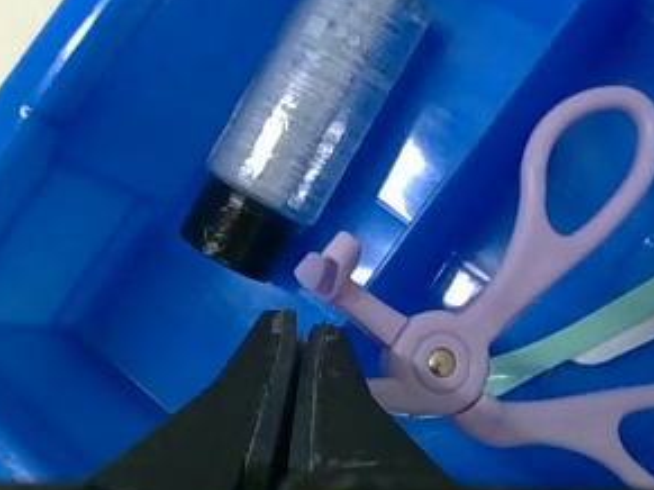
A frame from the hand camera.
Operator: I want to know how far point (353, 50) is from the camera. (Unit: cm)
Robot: 23.2 centimeters
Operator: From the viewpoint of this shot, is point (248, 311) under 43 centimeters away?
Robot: yep
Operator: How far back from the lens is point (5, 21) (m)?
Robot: 0.305 meters
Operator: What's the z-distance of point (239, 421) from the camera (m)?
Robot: 0.098 meters
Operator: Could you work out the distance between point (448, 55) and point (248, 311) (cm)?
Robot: 9.6 centimeters
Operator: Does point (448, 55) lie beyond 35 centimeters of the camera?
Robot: nope
